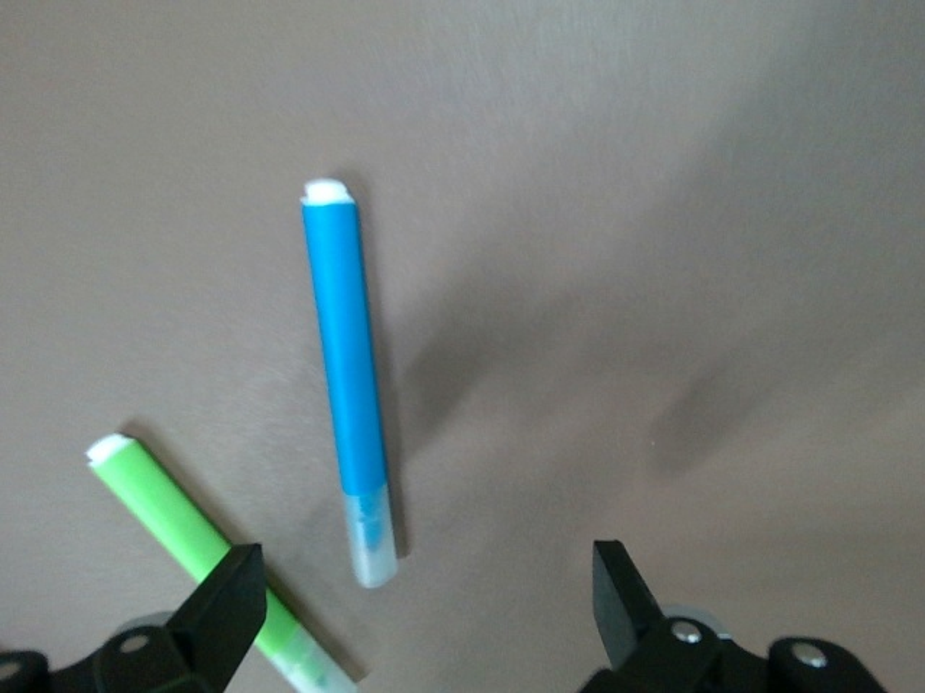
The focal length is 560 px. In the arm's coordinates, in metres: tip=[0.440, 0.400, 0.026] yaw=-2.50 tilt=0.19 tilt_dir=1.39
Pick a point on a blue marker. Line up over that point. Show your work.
Blue marker: pixel (328, 208)
Where the gripper would land: (445, 502)
Offset right in the picture: about -0.029 m
Offset up in the picture: about 0.099 m
Picture right, in the arm's axes = (cos(yaw), sin(yaw)) = (cos(-2.50), sin(-2.50)) = (-0.801, -0.598)
Picture up, in the arm's axes = (-sin(yaw), cos(yaw)) = (0.598, -0.801)
Move = offset right * picture right + offset up * picture up = -0.029 * (-0.801, -0.598) + 0.099 * (0.598, -0.801) = (0.082, -0.062) m
Target = tip + move = (0.440, 0.400) + (0.082, -0.062) = (0.522, 0.338) m
Distance to move = sqrt(0.082^2 + (-0.062)^2) = 0.103 m
Lined up to begin with (within 0.02 m)? 0.103 >= 0.02, so no
